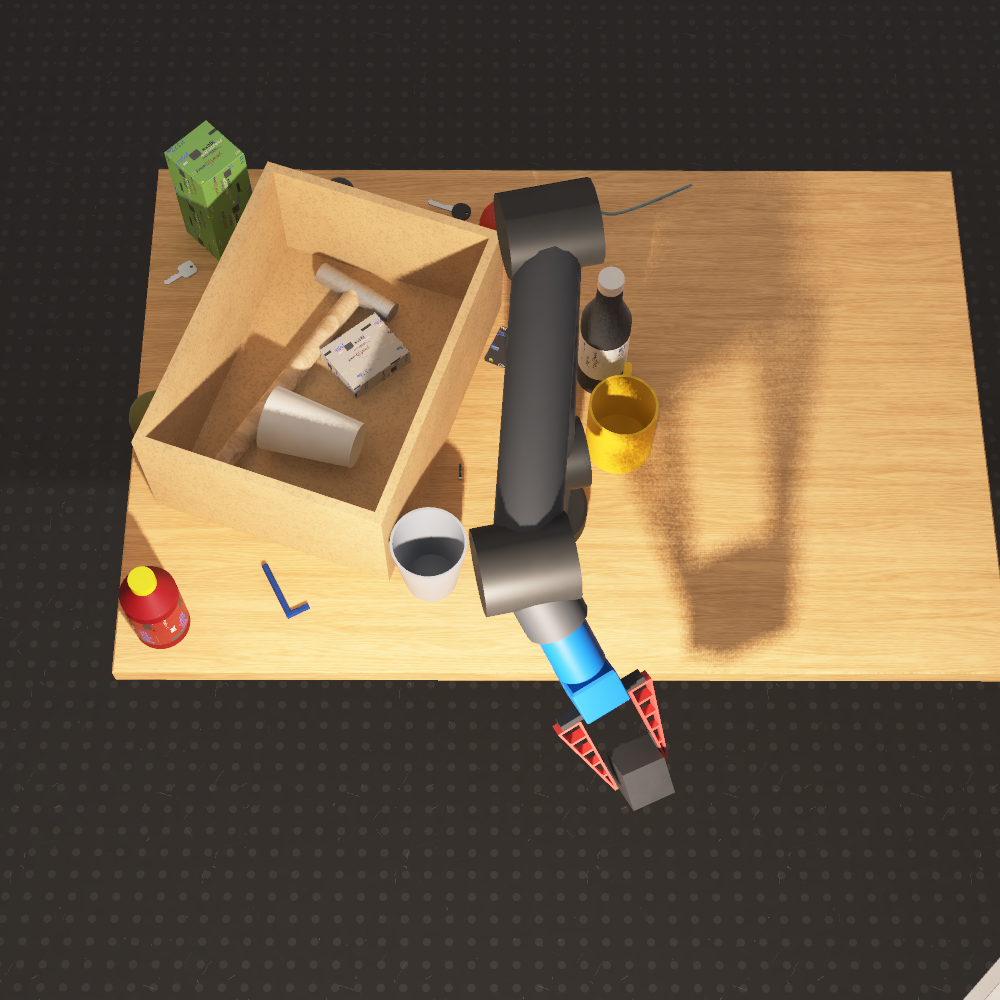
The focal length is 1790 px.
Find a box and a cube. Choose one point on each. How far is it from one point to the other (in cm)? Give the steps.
Box: at (365, 355), depth ≈ 221.5 cm
Cube: at (640, 772), depth ≈ 171.1 cm
Difference across the image ≈ 53.2 cm
Depth difference = 221.5 − 171.1 = 50.4 cm
Distance = √(difference across the image² + depth difference²) = √(53.2² + 50.4²) = 73.3 cm
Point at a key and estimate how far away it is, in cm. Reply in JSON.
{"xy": [183, 272], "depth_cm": 229.4}
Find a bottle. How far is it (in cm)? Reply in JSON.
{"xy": [604, 332], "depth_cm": 209.2}
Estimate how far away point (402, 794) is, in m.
2.772
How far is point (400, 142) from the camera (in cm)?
326.6
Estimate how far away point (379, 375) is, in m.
2.212
